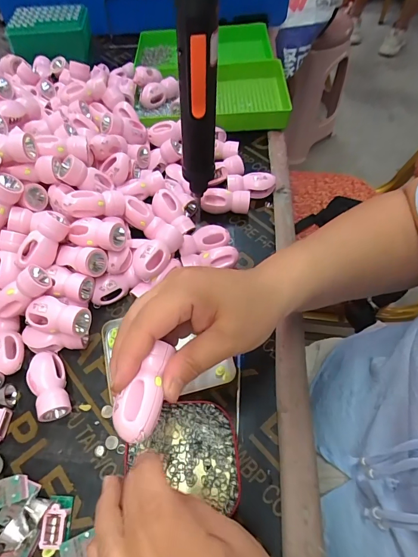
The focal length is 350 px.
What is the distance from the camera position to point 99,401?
1.110 feet

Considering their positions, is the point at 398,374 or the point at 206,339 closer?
the point at 206,339

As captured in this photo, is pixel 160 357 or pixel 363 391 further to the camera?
pixel 363 391

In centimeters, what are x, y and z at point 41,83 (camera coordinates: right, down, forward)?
(-25.9, -30.0, 52.4)

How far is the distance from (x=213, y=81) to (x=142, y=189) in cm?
17.3

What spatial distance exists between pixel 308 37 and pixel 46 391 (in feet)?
3.858

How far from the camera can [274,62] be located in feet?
1.995

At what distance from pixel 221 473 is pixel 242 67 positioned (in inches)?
24.47

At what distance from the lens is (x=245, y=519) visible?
0.957 feet

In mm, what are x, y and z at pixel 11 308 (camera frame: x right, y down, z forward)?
(-201, 30, 339)

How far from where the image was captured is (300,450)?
0.316m

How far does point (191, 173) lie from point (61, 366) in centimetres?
23.9

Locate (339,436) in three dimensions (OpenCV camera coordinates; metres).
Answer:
(0.126, 0.156, 0.354)

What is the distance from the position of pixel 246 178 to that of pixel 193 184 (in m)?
0.128

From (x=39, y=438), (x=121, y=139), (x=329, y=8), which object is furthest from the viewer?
(x=329, y=8)

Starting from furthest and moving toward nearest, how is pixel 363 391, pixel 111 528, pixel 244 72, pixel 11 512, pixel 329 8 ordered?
pixel 329 8
pixel 244 72
pixel 363 391
pixel 11 512
pixel 111 528

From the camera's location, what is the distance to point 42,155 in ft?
1.247

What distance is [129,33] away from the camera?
0.781 meters

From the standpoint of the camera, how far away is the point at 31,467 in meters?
0.307

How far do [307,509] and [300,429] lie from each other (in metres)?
0.062

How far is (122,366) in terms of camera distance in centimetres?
22.8

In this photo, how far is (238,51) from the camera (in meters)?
0.775

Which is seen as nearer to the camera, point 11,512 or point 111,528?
point 111,528
